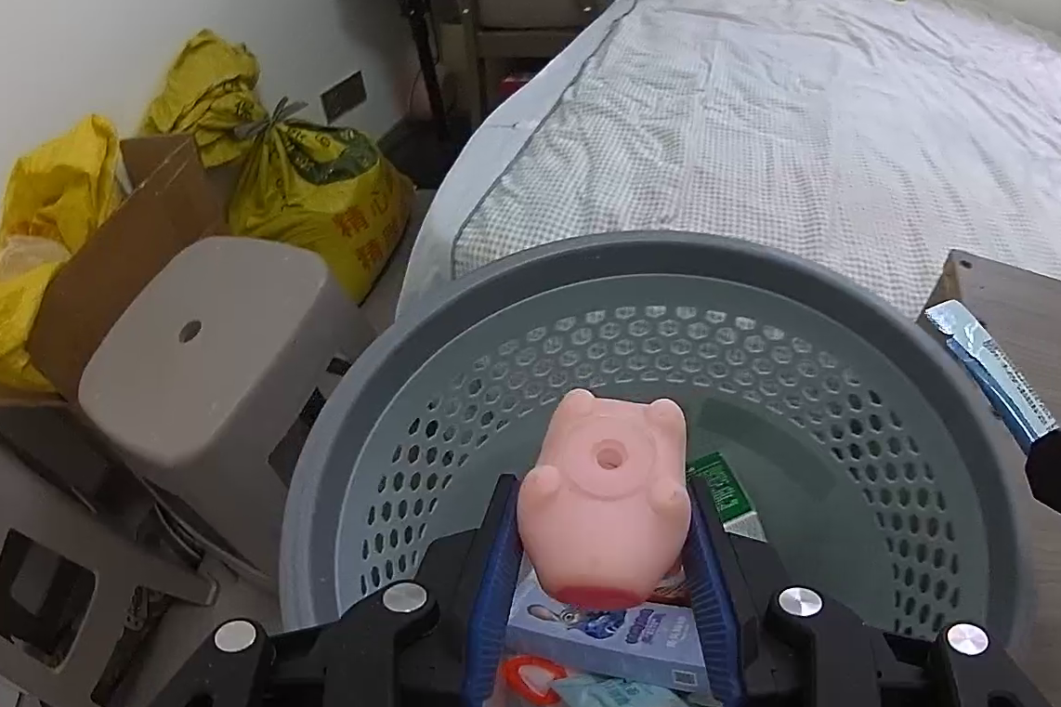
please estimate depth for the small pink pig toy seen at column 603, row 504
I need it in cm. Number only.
10.1
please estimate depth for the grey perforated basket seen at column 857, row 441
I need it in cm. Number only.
25.7
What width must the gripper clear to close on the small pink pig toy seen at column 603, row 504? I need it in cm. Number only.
3.2
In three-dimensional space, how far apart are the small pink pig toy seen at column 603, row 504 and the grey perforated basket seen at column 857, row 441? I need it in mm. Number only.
200
